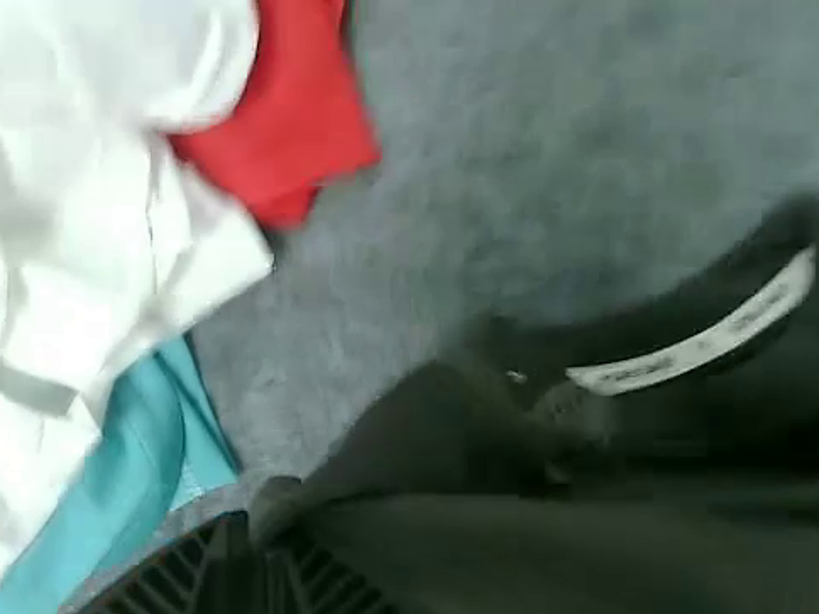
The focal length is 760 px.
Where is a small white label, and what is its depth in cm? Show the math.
Position in the image: (780, 296)
Edges: (589, 390), (813, 277)
Size in the image = √((813 − 589)² + (390 − 277)²) = 251 px
True size ≈ 8.0 cm
Distance = focal length × true size ÷ size in the image = 760 × 8.0 ÷ 251 = 24.2 cm
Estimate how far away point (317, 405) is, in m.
0.268
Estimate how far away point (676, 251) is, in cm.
26.0
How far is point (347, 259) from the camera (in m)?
0.269
